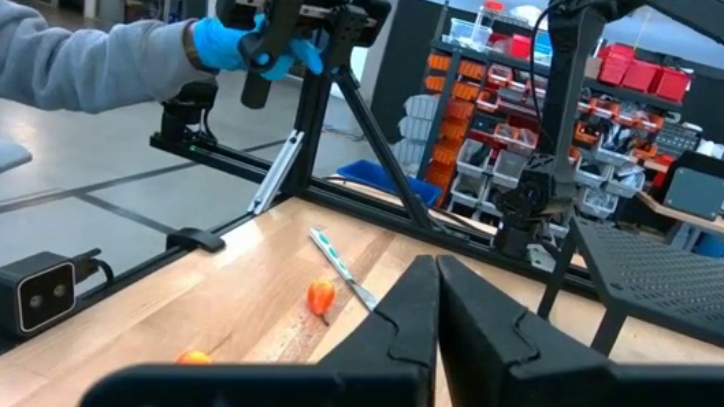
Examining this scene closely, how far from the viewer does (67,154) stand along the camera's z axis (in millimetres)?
2803

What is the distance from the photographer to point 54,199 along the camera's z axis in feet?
7.443

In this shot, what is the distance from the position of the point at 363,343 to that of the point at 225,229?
54.0 cm

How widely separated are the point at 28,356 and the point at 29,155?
516 millimetres

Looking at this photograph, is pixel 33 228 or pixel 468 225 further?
pixel 33 228

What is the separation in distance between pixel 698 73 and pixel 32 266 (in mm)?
4380

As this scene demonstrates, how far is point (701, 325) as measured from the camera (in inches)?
12.36

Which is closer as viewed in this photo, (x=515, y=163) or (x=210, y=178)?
(x=515, y=163)

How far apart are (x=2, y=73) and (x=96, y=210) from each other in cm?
202.7

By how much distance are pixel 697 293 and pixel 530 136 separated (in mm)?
1964

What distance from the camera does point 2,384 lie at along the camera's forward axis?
0.994 feet

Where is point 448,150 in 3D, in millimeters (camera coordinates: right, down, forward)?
(510, -314, 2577)

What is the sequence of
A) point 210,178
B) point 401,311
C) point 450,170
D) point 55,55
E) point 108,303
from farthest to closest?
1. point 210,178
2. point 450,170
3. point 55,55
4. point 108,303
5. point 401,311

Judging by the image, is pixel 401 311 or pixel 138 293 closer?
pixel 401 311

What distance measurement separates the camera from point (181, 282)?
0.449 m

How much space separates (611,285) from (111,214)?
2.387m

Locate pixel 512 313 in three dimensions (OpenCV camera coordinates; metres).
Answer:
(0.025, 0.018, 0.072)

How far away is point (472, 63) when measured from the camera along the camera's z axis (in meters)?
2.405

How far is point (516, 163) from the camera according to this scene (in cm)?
213.0

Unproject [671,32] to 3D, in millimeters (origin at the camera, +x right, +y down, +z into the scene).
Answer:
(2497, -1381, 3375)

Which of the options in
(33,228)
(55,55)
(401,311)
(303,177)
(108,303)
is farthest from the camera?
(33,228)

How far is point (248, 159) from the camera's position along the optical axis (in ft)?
2.576

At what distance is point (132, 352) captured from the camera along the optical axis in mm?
351
